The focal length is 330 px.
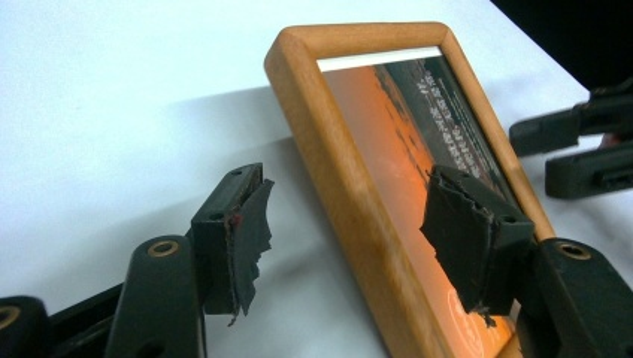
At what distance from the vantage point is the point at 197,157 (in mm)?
155

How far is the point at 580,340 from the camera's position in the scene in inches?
1.92

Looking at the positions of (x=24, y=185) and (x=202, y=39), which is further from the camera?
(x=202, y=39)

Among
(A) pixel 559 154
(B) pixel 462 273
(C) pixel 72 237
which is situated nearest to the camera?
(B) pixel 462 273

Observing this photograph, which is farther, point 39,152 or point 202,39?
point 202,39

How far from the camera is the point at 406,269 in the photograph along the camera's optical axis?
0.393 ft

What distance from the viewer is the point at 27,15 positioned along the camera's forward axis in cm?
16.3

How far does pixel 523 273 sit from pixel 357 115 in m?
0.086

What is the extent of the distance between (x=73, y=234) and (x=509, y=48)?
1.485 feet

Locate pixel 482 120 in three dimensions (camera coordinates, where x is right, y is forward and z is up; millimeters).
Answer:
(93, 180, 33)

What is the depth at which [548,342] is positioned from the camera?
0.062 meters

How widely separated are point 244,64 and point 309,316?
15.1cm

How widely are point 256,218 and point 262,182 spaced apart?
0.65 inches

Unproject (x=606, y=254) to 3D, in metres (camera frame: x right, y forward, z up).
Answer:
(0.212, 0.235, -0.055)

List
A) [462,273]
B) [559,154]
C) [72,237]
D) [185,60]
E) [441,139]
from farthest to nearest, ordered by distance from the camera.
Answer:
[559,154]
[185,60]
[441,139]
[72,237]
[462,273]

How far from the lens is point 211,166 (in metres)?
0.156

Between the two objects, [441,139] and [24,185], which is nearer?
[24,185]

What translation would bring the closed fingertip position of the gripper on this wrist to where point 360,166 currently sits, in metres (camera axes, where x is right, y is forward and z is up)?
(0.007, 0.010, 0.012)

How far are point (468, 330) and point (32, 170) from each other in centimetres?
18.6

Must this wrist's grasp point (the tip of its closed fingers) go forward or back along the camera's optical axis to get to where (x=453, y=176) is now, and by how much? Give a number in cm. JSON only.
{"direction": "back", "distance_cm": 2.0}

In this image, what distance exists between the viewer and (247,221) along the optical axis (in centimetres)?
8.1

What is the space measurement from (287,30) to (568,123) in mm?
186

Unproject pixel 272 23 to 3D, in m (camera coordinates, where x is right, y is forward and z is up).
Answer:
(-0.032, 0.236, 0.114)

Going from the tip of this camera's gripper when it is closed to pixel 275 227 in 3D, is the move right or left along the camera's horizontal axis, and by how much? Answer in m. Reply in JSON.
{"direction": "left", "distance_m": 0.029}

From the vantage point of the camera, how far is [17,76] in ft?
0.472

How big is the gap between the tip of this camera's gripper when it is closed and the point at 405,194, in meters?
0.037

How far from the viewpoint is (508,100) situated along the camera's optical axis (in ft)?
1.010
